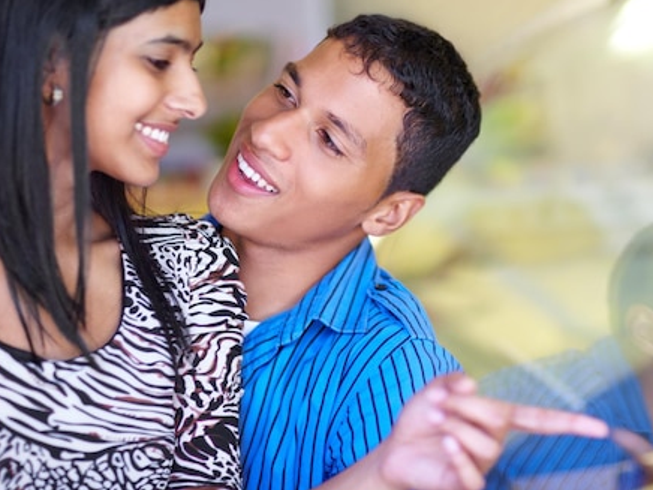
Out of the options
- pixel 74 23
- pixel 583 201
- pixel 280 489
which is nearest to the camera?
pixel 74 23

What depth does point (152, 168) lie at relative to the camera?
118cm

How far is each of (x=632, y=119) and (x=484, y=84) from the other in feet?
1.16

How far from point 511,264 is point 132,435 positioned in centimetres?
121

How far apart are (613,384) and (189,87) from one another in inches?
30.8

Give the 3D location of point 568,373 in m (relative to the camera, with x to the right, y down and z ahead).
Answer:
(0.36, 0.19, 1.73)

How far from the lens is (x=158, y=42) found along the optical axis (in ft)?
3.72

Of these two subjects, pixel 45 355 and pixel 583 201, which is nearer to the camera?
pixel 45 355

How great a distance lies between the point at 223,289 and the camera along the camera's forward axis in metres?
1.34

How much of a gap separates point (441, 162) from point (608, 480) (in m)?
0.49

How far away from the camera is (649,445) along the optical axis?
1.48 m

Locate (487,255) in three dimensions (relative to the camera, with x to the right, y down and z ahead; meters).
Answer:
(0.32, 0.02, 2.31)

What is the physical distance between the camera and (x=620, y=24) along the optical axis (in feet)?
6.76

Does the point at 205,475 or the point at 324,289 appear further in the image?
the point at 324,289

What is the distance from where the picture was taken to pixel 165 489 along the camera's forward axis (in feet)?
4.04

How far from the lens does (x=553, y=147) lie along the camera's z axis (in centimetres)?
255

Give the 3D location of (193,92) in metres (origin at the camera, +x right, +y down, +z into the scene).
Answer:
(-0.13, -0.15, 1.17)

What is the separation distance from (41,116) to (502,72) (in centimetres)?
142

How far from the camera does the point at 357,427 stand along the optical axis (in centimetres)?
139

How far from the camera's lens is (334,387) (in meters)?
1.42

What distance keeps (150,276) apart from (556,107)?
1374 mm

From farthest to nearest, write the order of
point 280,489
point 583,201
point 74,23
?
point 583,201
point 280,489
point 74,23

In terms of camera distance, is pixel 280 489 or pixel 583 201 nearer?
pixel 280 489
